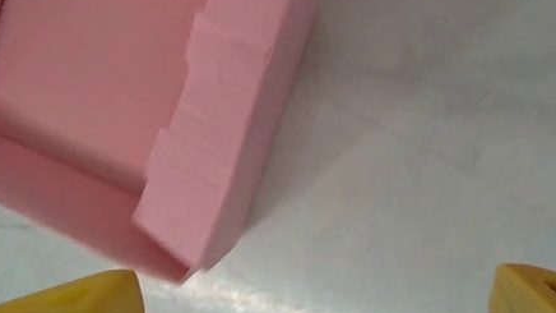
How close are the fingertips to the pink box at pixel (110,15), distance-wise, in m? 0.18 m
